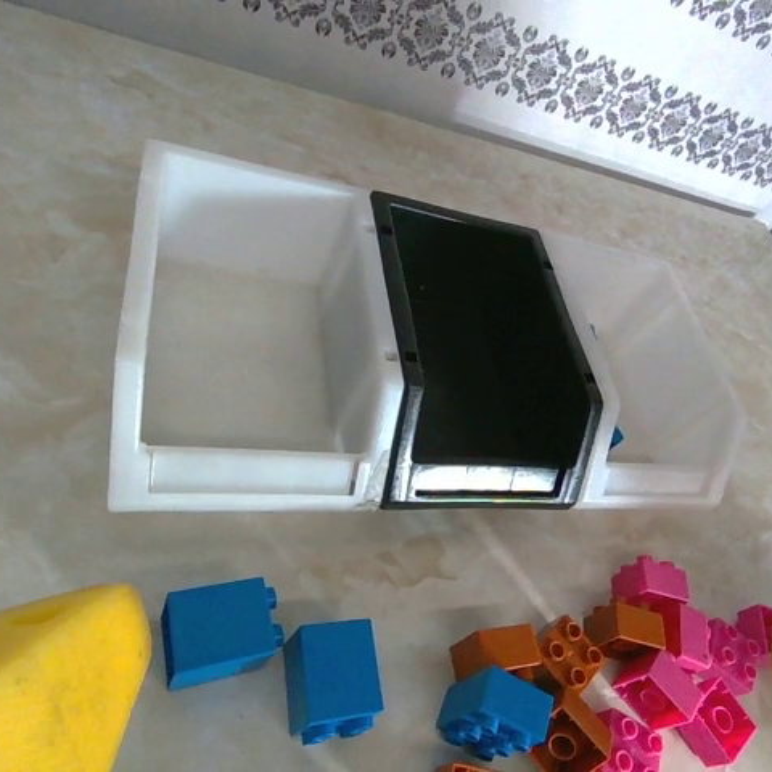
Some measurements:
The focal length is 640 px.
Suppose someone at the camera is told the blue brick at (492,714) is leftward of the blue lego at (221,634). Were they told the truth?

no

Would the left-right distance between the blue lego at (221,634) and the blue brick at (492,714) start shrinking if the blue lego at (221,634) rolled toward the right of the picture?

yes

